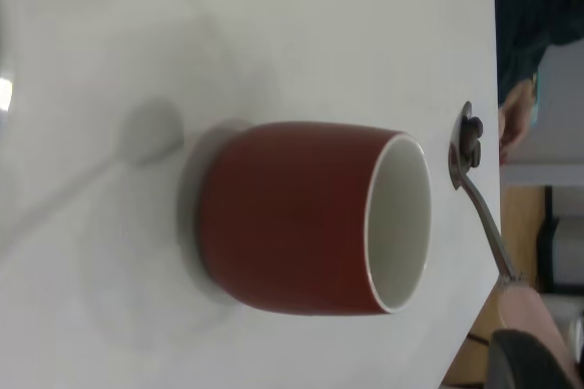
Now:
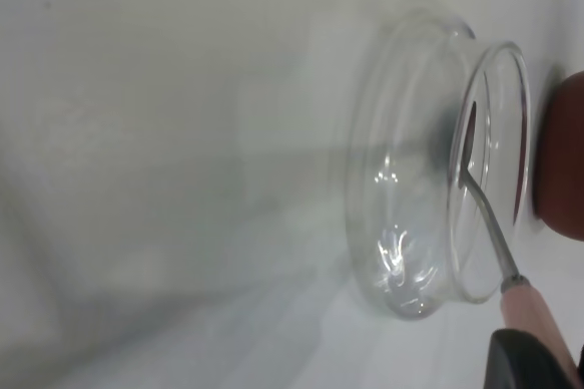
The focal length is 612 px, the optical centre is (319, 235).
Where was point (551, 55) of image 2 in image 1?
[194, 121]
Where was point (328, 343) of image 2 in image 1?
out of view
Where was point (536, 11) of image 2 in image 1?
[125, 99]
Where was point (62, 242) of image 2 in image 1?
out of view
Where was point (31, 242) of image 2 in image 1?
out of view
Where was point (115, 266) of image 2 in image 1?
out of view
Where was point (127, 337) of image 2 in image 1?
out of view
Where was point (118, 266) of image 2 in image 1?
out of view
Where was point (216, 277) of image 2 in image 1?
out of view
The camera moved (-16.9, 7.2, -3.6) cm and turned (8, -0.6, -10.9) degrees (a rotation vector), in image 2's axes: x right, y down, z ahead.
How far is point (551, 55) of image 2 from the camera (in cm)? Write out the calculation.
Same point in image 1: (194, 121)
Lens distortion: small
Without the rotation = (194, 121) rotated by (-8, 0.6, 10.9) degrees = (218, 187)
Parallax in x = 218 - 551 = -333 px
Pixels from centre = 218 - 319 = -101 px
Depth = (focal length * move right - pixels from centre * move ahead) / parallax = (612 * (-16.9) - (-101) * (-3.6)) / (-333) = (-10342.8 - 363.6) / (-333) = -10706.4 / (-333) = 32.2 cm
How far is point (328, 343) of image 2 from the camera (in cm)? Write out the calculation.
Same point in image 1: out of view, so can't triangulate
Estimated depth ≈ 17.1 cm
